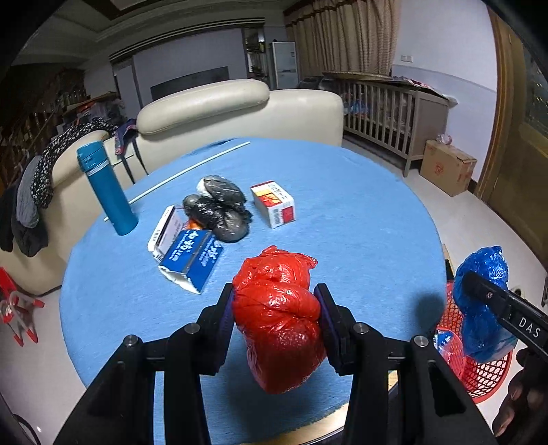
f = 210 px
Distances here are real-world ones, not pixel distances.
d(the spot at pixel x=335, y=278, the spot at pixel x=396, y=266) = 10.0 cm
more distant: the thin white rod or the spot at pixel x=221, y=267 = the thin white rod
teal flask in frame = true
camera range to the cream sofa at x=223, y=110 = 65.8 cm
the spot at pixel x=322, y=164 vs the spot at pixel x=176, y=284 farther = the spot at pixel x=322, y=164
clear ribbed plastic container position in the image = clear ribbed plastic container not found
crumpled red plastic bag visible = true
